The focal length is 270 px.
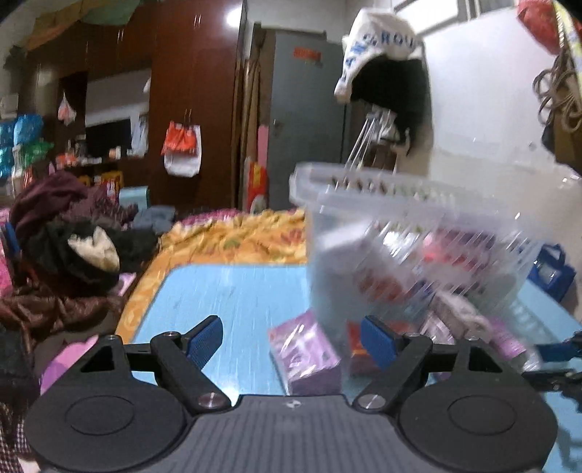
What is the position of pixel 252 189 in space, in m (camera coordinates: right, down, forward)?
(-0.362, -0.654, 2.501)

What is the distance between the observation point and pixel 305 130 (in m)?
2.479

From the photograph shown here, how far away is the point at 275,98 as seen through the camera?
7.519 feet

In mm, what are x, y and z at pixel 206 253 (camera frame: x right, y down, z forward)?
(-307, -18, 952)

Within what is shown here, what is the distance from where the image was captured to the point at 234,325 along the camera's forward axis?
240mm

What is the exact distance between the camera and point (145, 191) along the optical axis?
6.933ft

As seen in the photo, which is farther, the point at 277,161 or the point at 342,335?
the point at 277,161

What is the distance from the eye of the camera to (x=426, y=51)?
3.350 feet

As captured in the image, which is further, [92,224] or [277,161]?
[277,161]

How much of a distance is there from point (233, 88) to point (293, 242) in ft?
5.805

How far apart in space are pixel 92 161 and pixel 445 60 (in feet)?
9.739

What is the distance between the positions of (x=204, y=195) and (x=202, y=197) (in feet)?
0.094

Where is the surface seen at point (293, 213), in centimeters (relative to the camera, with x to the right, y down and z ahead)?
(1.2, -22.5, 133.8)

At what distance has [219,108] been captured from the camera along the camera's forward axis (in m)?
2.009

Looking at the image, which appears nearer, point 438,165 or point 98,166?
point 438,165

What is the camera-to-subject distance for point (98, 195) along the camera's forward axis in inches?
43.66

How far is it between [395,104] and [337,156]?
5.118 feet

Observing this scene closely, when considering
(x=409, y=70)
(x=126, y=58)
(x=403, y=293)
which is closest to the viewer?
(x=403, y=293)

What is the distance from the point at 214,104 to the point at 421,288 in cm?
235.1

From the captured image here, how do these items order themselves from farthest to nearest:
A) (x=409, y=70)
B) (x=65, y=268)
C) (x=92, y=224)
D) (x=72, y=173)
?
1. (x=72, y=173)
2. (x=409, y=70)
3. (x=92, y=224)
4. (x=65, y=268)

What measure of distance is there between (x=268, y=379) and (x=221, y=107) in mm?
2352

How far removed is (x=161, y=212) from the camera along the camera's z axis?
131.2 centimetres

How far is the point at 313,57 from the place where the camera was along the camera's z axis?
2.132m
